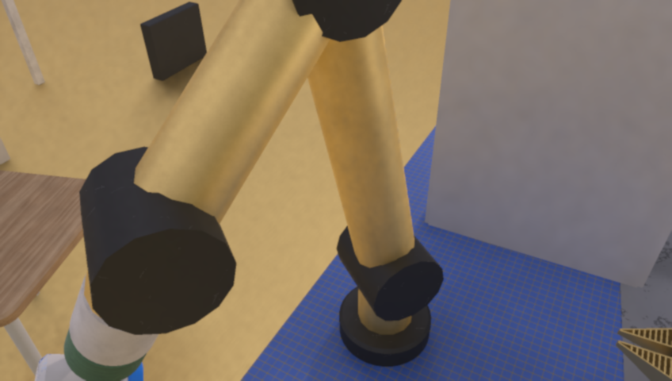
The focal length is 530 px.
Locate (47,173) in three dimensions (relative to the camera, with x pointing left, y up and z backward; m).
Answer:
(1.160, 0.068, -2.139)

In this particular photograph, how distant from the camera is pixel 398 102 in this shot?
2.548 meters

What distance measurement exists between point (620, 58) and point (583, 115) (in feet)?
0.265

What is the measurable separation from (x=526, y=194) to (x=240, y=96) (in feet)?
1.745

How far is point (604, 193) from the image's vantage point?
705 millimetres

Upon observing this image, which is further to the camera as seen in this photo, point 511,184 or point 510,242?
point 510,242

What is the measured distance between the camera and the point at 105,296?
327 millimetres

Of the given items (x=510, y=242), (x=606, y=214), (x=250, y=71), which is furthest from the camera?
(x=510, y=242)

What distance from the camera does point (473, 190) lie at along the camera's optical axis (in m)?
0.797

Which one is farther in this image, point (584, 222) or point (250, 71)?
point (584, 222)

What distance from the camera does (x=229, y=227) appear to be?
186.7cm

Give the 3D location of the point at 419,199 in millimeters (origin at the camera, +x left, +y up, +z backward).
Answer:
(-146, -16, -929)

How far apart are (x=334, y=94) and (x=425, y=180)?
562 millimetres

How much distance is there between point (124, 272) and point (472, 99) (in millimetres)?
529

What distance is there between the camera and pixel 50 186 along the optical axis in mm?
1306

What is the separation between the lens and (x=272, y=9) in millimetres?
357

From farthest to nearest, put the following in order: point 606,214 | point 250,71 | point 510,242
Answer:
point 510,242
point 606,214
point 250,71

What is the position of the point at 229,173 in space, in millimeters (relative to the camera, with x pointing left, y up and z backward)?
(72, 12, -361)

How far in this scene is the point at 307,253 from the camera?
1.759 meters

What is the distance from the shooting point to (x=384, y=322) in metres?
0.652

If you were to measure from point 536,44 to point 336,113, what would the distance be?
0.321m

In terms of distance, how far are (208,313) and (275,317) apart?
1.218 metres

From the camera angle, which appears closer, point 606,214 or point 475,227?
point 606,214
